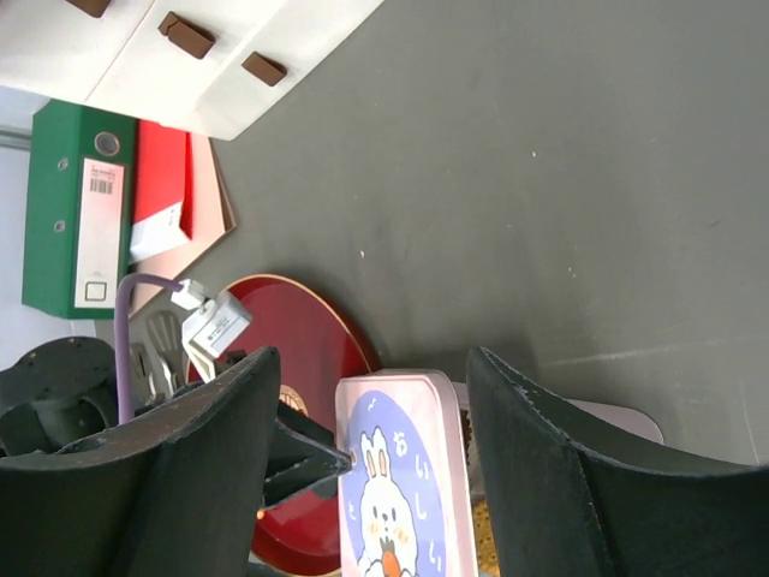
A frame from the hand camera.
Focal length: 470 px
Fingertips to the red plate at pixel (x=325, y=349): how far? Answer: 0.308 m
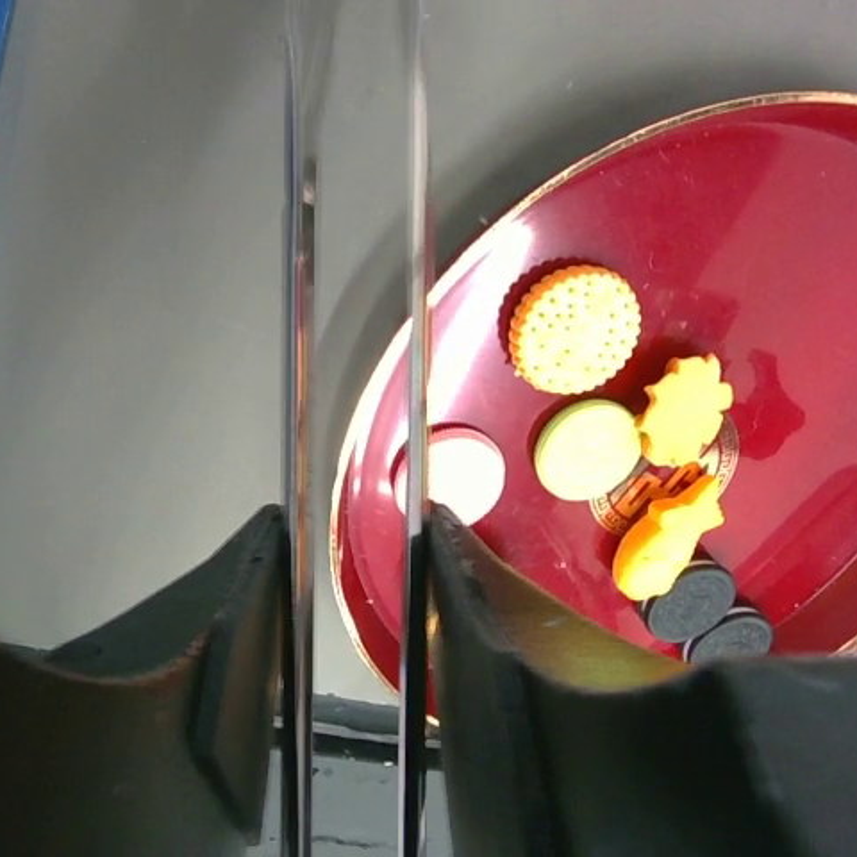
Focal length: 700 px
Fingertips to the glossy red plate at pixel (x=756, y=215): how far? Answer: 0.207 m
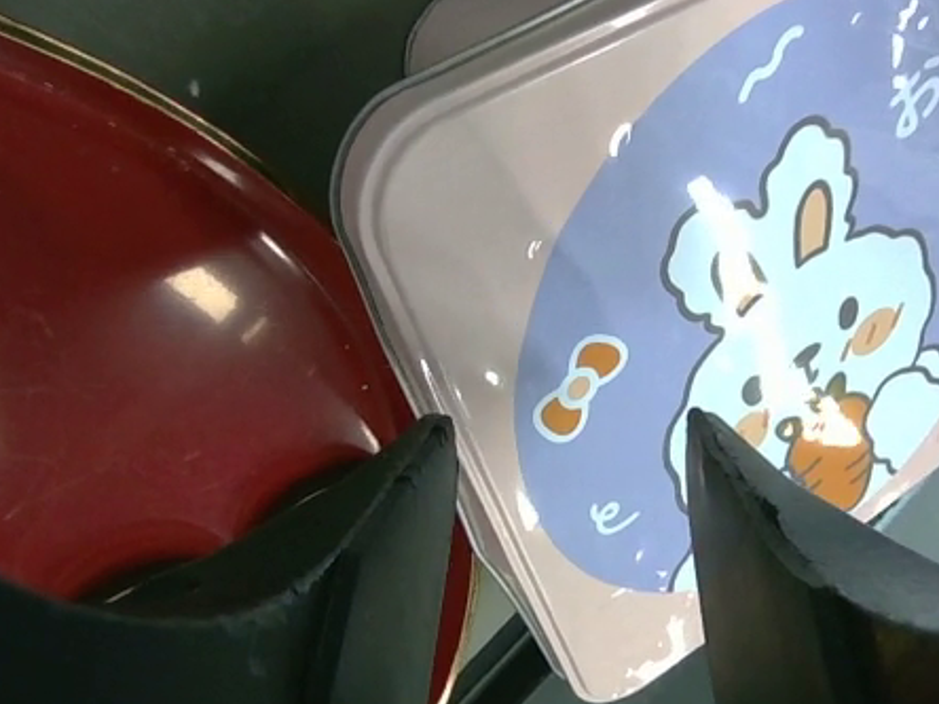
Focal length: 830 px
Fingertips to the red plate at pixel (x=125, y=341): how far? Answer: 0.095 m
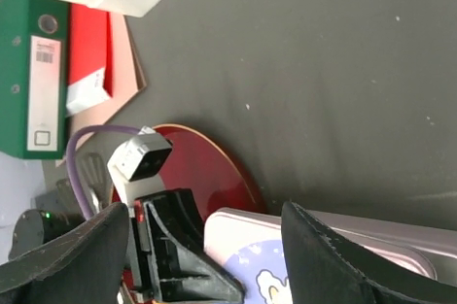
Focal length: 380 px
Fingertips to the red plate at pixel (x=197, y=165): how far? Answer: 0.328 m
